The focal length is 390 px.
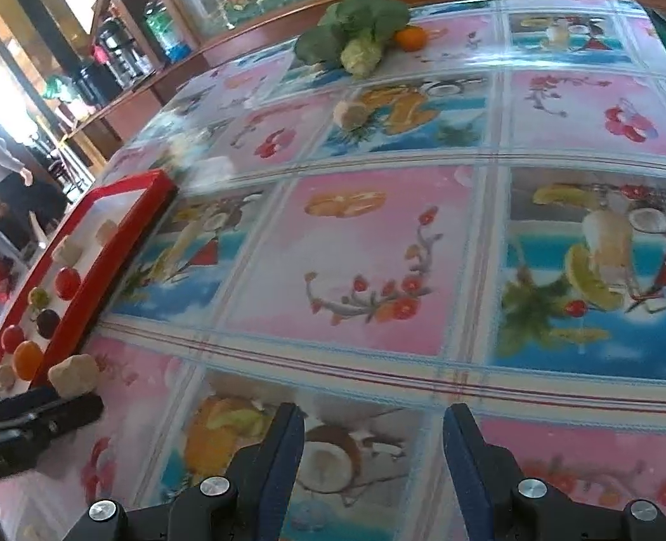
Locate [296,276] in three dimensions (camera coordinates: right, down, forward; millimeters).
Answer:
(-20, 3, 215)

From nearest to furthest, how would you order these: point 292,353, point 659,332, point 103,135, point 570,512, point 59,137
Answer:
point 570,512
point 659,332
point 292,353
point 59,137
point 103,135

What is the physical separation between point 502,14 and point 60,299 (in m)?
0.574

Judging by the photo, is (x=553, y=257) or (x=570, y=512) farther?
(x=553, y=257)

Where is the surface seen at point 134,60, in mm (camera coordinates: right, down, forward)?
(-940, -1000, 1469)

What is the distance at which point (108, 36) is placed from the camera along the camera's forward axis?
1.405 m

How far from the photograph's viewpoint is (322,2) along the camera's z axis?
1.039 m

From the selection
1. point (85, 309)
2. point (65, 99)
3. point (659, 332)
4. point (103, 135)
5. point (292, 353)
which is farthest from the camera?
point (103, 135)

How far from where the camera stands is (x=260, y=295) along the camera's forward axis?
217 millimetres

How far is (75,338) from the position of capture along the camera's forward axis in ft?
0.849

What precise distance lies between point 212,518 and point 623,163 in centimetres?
25.1

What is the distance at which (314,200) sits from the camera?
0.830 ft

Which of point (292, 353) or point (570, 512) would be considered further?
point (292, 353)

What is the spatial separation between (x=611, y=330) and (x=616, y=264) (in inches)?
1.40

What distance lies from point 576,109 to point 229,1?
1.418m

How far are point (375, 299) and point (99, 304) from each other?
248 mm

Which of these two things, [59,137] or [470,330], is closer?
[470,330]

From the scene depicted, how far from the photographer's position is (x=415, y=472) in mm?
126

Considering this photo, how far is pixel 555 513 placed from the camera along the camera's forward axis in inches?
2.24

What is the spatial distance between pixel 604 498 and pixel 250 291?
0.661 ft

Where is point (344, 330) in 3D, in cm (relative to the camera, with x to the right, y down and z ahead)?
(0.5, 2.8, 17.9)

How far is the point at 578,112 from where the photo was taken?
0.715 feet

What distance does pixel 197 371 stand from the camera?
7.87 inches
